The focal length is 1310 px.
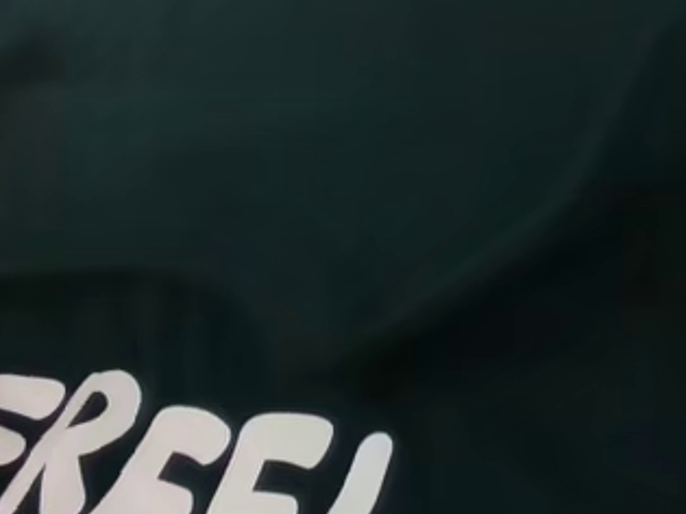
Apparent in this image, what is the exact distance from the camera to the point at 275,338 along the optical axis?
1.304 ft

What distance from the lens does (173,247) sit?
44.7cm

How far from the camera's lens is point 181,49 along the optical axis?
1.658ft

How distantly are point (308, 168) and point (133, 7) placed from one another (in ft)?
0.492

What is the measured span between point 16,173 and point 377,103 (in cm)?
17.7

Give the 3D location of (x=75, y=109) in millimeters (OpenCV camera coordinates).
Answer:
(-103, -57, 532)

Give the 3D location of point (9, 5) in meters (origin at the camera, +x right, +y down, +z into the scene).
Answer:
(-0.145, -0.110, 0.611)

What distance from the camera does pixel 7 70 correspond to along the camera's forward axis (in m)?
0.576

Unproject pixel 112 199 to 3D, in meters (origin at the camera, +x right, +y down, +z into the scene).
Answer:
(-0.081, -0.020, 0.482)

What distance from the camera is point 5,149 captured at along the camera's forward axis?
0.548 metres

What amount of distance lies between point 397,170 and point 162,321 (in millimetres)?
96

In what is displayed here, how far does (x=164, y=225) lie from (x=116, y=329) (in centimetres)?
3.8

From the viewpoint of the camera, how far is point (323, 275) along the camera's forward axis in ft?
1.302

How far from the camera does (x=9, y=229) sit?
1.681 ft

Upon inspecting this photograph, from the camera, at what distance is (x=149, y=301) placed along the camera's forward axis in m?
0.446

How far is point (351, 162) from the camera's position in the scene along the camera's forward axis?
41.7 centimetres

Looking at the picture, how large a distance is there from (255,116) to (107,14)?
0.126 metres
